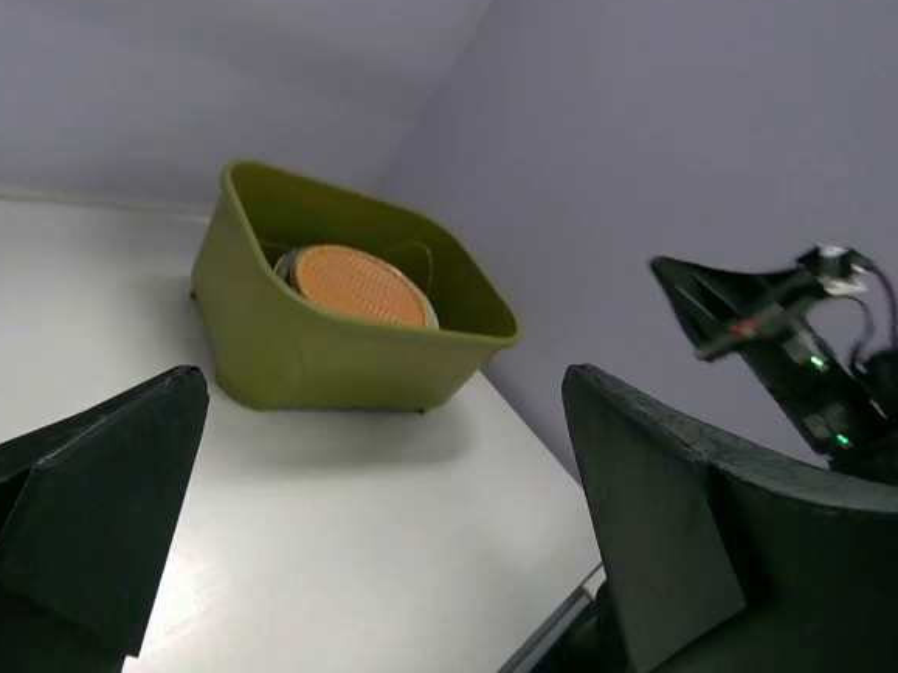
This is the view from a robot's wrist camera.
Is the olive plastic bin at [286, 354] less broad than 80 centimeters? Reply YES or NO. YES
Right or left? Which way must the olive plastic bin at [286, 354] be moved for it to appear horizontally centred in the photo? right
